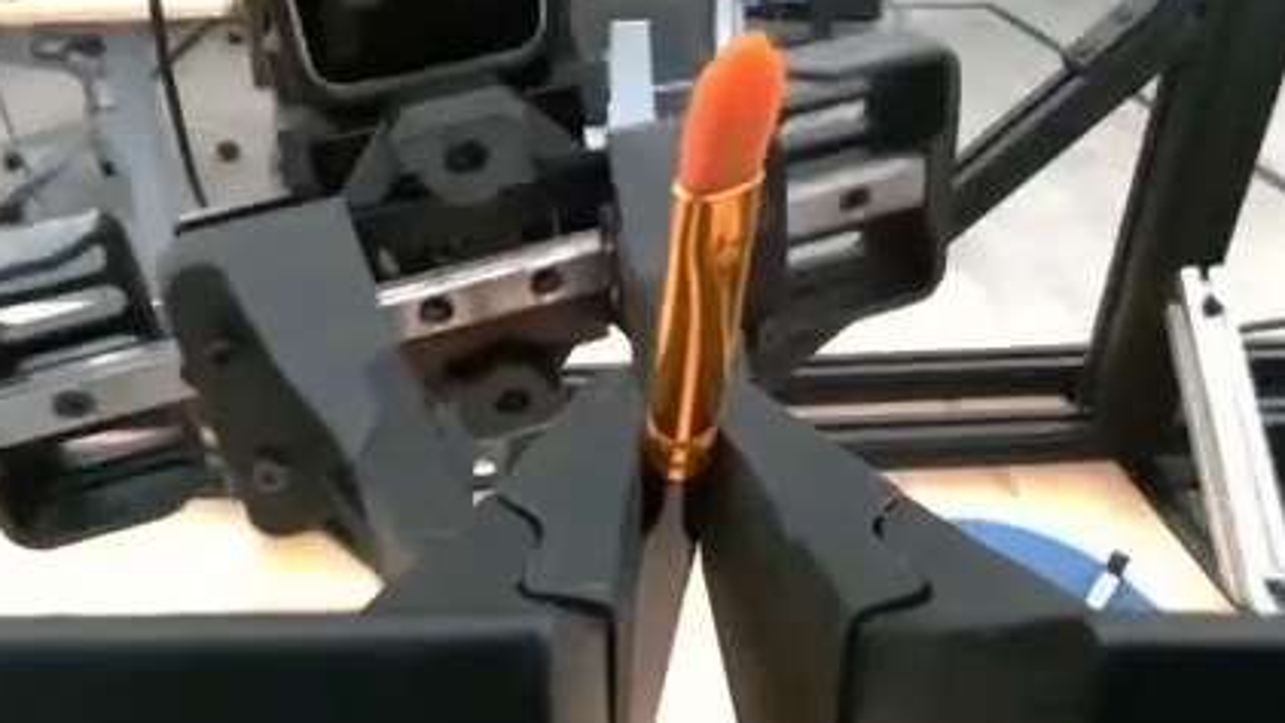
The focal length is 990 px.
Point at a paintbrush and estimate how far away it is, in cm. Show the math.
Pixel: (700, 260)
Edge pixels: (666, 478), (748, 34)
Span in pixels = √((748 − 666)² + (478 − 34)²) = 452 px
Actual span ≈ 4.0 cm
Depth = focal length × actual span ÷ span in pixels = 990 × 4.0 ÷ 452 = 8.8 cm
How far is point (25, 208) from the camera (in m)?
2.63
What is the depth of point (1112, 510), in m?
0.45
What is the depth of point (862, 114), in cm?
17.6
